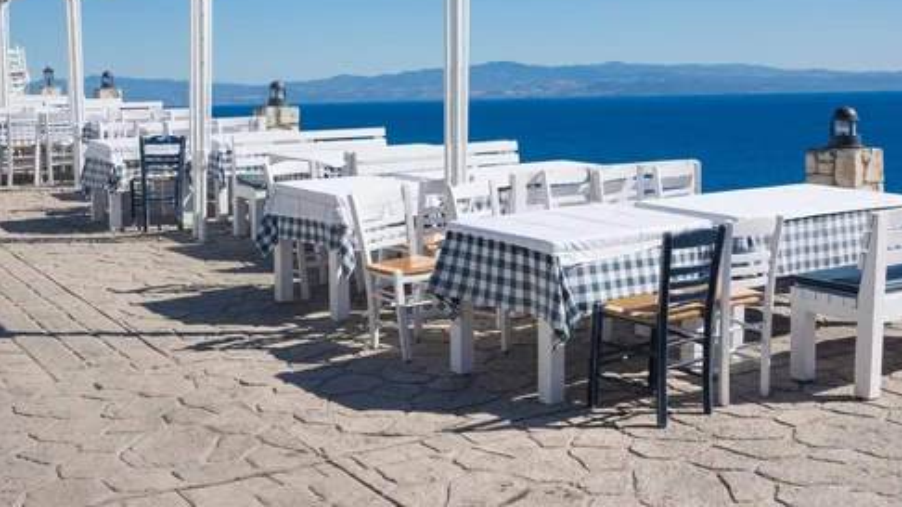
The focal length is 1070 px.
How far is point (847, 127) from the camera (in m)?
8.477
